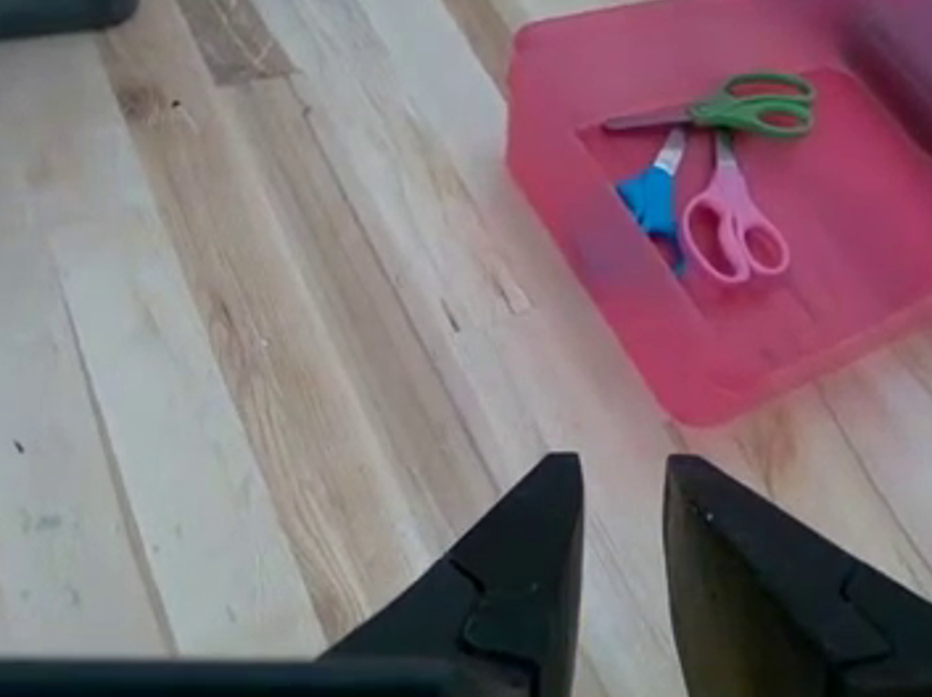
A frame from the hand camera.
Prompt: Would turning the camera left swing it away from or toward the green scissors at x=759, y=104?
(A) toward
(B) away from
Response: B

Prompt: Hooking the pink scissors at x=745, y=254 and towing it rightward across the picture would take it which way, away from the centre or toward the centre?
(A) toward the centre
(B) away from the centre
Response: B

